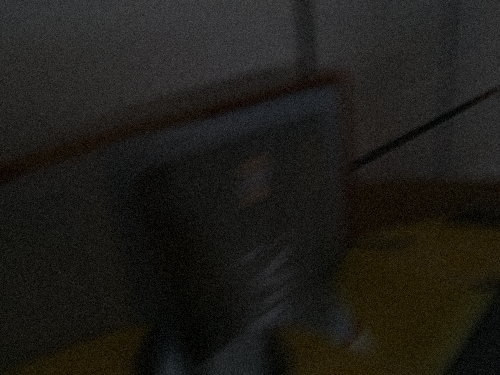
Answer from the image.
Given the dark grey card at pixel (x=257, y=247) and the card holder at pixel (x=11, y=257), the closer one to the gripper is the dark grey card.
